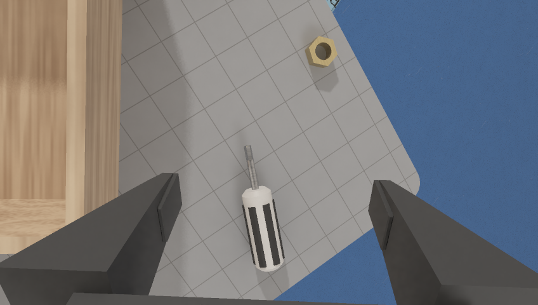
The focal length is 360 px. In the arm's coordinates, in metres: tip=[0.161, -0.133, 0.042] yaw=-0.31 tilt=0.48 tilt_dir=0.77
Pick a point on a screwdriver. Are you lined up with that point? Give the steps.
Screwdriver: pixel (261, 222)
Going straight down, the gripper lands at: (240, 163)
Offset right in the picture ~ 0.012 m
Offset up in the picture ~ -0.038 m
Picture right, in the arm's axes = (cos(yaw), sin(yaw)) = (cos(-0.31), sin(-0.31)) = (0.952, -0.305)
Picture up, in the arm's axes = (-sin(yaw), cos(yaw)) = (0.305, 0.952)
Move = offset right * picture right + offset up * picture up = 0.012 * (0.952, -0.305) + (-0.038) * (0.305, 0.952) = (0.000, -0.040) m
Goal = tip + move = (0.161, -0.133) + (0.000, -0.040) = (0.161, -0.173) m
Distance to move = sqrt(0.000**2 + (-0.040)**2) = 0.040 m
Lined up (within 0.02 m)? 0.040 >= 0.02, so no
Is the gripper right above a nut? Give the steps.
Nut: pixel (328, 48)
Going straight down, the gripper lands at: (240, 163)
Offset right in the picture ~ 0.062 m
Offset up in the picture ~ 0.085 m
Picture right, in the arm's axes = (cos(yaw), sin(yaw)) = (cos(-0.31), sin(-0.31)) = (0.952, -0.305)
Picture up, in the arm's axes = (-sin(yaw), cos(yaw)) = (0.305, 0.952)
Move = offset right * picture right + offset up * picture up = 0.062 * (0.952, -0.305) + 0.085 * (0.305, 0.952) = (0.085, 0.062) m
Goal = tip + move = (0.161, -0.133) + (0.085, 0.062) = (0.246, -0.071) m
Distance to move = sqrt(0.085**2 + 0.062**2) = 0.105 m
Lined up (within 0.02 m)? 0.105 >= 0.02, so no
